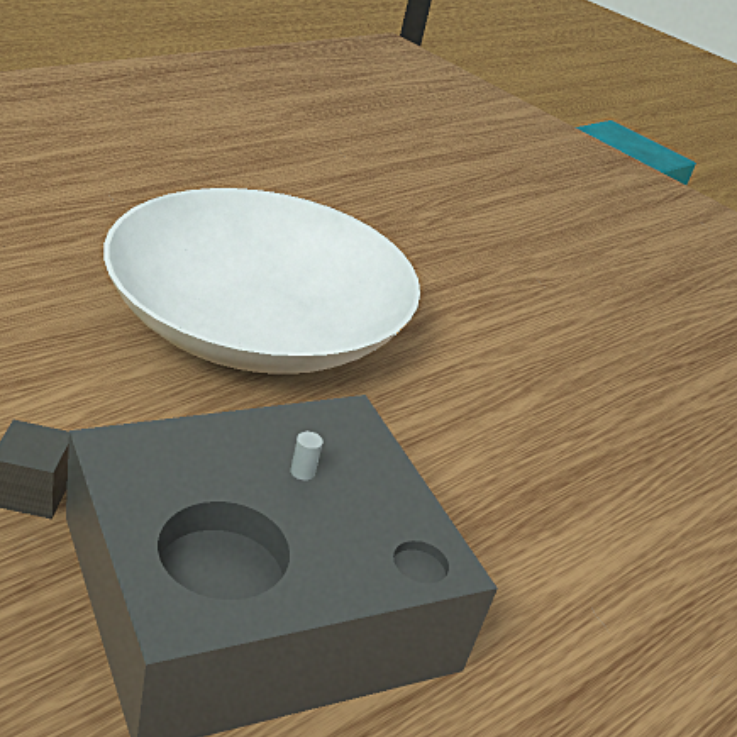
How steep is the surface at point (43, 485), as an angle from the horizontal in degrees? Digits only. 90
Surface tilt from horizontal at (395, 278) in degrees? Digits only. 59
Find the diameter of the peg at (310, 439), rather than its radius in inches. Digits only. 0.4
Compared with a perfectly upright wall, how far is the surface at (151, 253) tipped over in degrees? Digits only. 47
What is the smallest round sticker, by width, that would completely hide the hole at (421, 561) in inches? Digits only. 0.9
